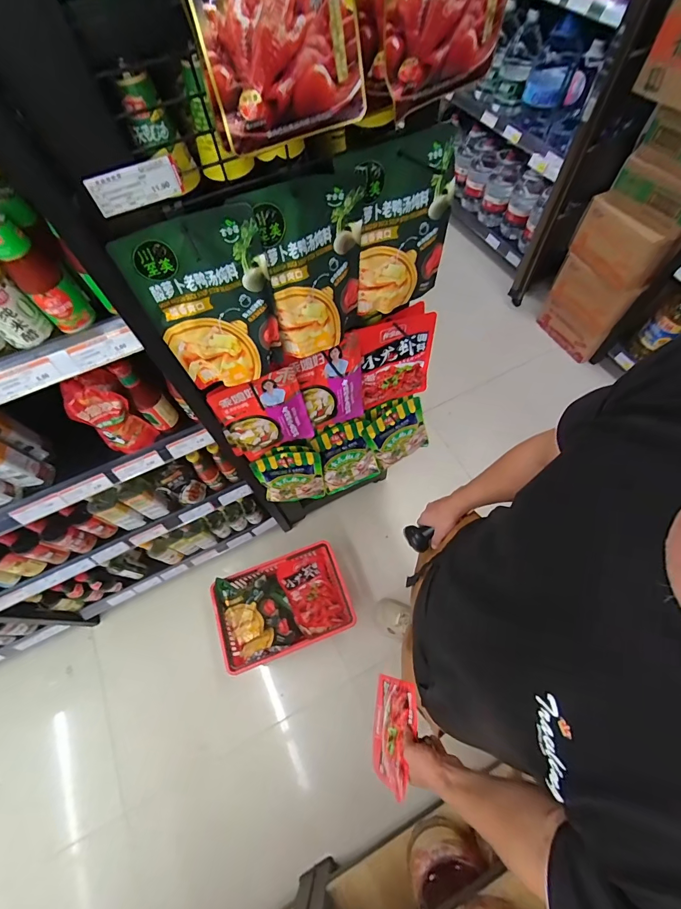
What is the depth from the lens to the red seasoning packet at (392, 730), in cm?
72.2
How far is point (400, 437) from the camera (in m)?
1.070
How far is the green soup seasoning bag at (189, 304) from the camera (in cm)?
54.8
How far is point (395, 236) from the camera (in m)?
0.570
